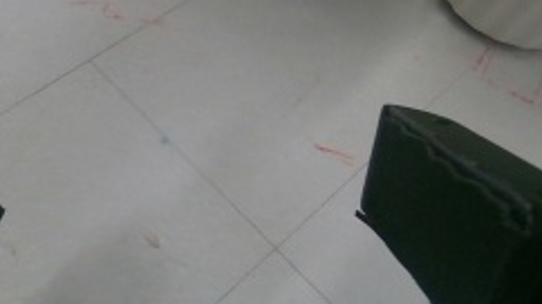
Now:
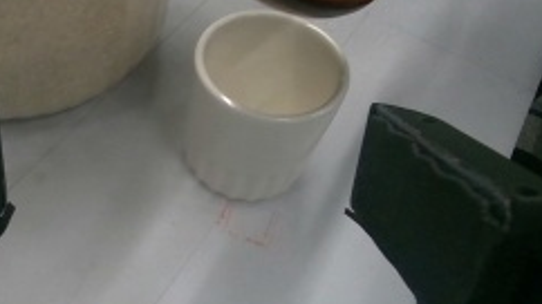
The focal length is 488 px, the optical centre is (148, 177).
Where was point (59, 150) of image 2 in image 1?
out of view
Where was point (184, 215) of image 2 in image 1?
[431, 52]
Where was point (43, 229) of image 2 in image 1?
[257, 31]
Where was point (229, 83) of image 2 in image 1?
out of view
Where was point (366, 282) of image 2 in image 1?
out of view
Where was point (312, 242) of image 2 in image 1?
out of view
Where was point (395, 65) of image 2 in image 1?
out of view
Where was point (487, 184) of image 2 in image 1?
on the gripper
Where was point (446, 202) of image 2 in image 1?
on the gripper
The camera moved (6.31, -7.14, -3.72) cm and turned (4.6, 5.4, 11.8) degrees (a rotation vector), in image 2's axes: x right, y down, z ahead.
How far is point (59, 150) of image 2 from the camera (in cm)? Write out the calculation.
In image 1: out of view, so can't triangulate
Estimated depth ~ 25.5 cm
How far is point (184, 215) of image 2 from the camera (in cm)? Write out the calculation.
In image 1: (431, 52)
Lens distortion: small
Corrected for the turn = (431, 52) rotated by (-4.6, -5.4, -11.8) degrees = (343, 51)
Shift in y = 51 - 215 = -164 px
Pixels from centre = 51 - 177 = -126 px
Depth = (focal length * move down - pixels from centre * move ahead) / shift = (488 * (-7.14) - (-126) * (-3.72)) / (-164) = (-3484.32 - 468.72) / (-164) = -3953.04 / (-164) = 24.1 cm
